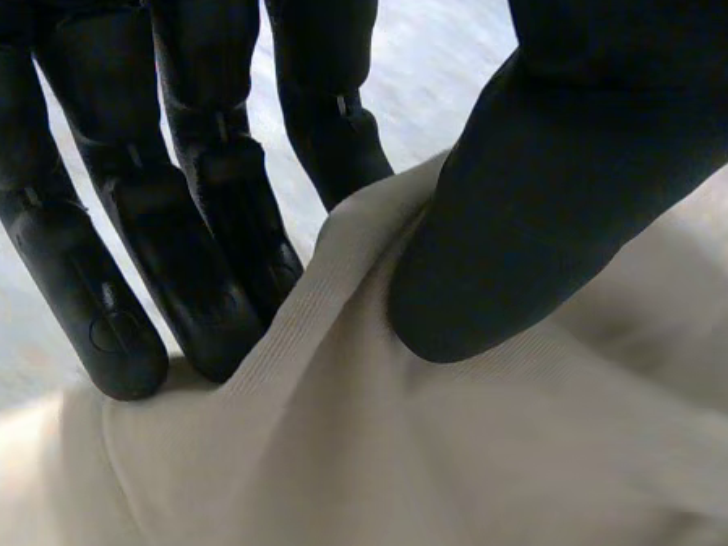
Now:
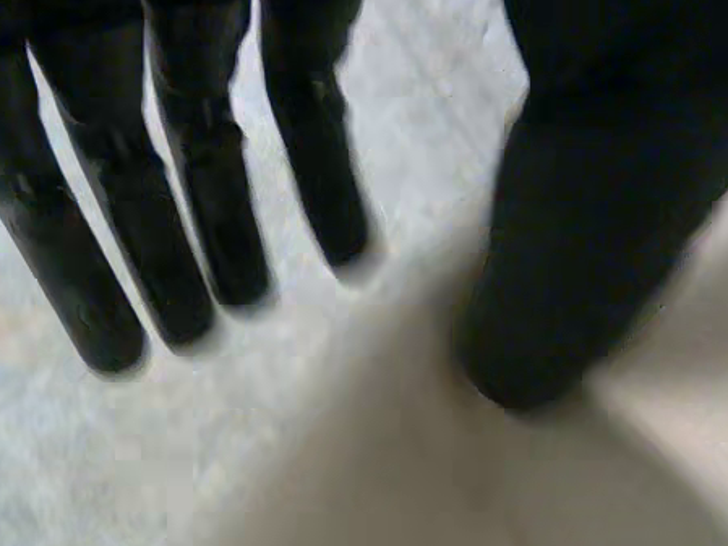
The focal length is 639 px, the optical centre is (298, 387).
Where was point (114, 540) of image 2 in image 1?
out of view
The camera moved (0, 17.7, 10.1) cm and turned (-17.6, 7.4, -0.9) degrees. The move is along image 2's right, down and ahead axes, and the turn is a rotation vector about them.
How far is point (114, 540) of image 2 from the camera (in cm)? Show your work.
Same point in image 1: out of view, so can't triangulate
Depth by eye ≈ 47.2 cm
